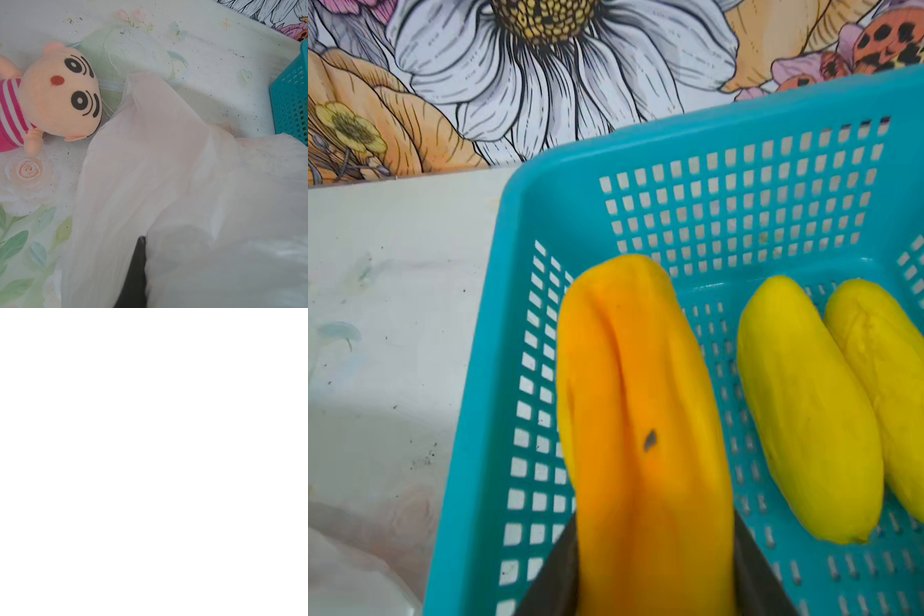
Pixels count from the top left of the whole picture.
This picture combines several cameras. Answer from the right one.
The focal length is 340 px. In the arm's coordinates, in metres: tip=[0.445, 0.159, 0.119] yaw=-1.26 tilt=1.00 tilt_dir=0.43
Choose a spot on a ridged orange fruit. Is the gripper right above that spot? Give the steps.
Ridged orange fruit: pixel (640, 406)
Where the gripper would land: (657, 518)
Error right in the picture ≈ 0.000 m
Error up in the picture ≈ 0.022 m
Picture right, in the arm's axes = (cos(yaw), sin(yaw)) = (cos(-1.26), sin(-1.26)) = (0.306, -0.952)
Picture up, in the arm's axes = (-sin(yaw), cos(yaw)) = (0.952, 0.306)
Move = error right × picture right + error up × picture up = 0.000 × (0.306, -0.952) + 0.022 × (0.952, 0.306) = (0.021, 0.007) m
Goal = tip + move = (0.445, 0.159) + (0.021, 0.007) = (0.466, 0.166) m
Length of the move = √(0.021² + 0.007²) = 0.022 m
Lined up (within 0.02 m)? 0.022 ≥ 0.02, so no
